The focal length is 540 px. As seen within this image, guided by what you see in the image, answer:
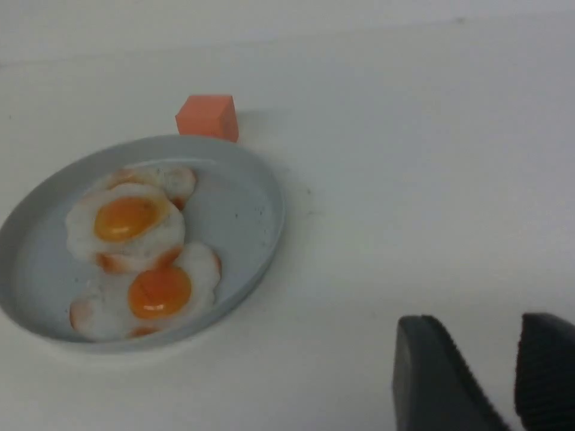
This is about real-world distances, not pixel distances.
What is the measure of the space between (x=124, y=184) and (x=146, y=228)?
0.051 meters

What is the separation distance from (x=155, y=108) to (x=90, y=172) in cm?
11.2

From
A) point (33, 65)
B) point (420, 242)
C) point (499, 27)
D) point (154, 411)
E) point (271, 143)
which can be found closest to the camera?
point (154, 411)

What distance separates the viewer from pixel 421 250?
31.9 centimetres

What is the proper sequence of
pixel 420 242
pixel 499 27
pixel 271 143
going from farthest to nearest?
pixel 499 27 → pixel 271 143 → pixel 420 242

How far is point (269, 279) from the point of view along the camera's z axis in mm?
315

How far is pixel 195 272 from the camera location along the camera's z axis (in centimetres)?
30.9

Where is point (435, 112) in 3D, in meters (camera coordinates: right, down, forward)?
(0.112, -0.079, 0.423)

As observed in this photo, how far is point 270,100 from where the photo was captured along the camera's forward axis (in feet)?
1.531

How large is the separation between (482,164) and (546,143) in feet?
0.161

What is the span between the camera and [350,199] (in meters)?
0.359

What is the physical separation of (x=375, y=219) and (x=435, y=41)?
247 mm

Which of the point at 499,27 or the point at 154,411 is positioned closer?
the point at 154,411

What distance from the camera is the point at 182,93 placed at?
49.4cm

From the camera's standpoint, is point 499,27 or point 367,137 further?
point 499,27

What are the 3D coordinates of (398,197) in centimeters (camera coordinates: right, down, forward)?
(7.2, -1.2, 35.6)

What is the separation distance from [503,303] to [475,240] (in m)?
0.046

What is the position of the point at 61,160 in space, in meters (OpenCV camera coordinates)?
(-0.182, -0.044, 0.432)

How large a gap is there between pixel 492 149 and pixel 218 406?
9.91 inches

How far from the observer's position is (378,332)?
28.0cm

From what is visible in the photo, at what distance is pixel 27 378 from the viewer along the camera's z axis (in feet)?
0.922

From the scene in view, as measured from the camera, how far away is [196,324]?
0.278 m

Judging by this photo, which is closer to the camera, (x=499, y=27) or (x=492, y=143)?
(x=492, y=143)
